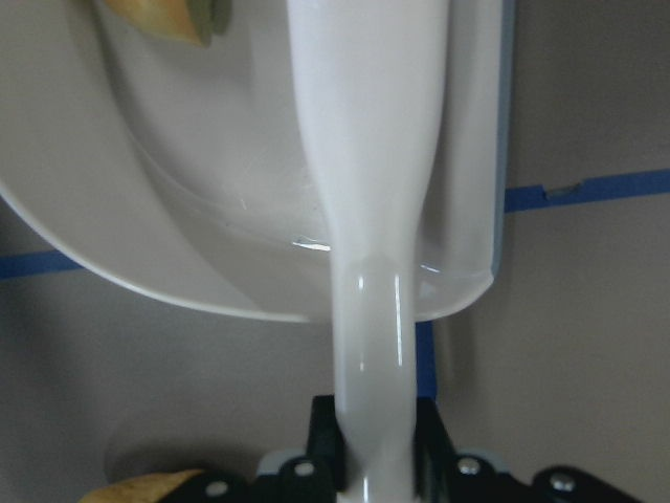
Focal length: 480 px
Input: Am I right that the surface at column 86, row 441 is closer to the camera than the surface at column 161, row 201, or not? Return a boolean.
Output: false
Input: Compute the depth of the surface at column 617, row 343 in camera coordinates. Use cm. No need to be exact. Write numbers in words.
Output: twenty-two centimetres
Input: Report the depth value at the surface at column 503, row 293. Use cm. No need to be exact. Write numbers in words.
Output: twenty-one centimetres
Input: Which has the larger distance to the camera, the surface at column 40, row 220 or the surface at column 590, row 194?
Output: the surface at column 590, row 194
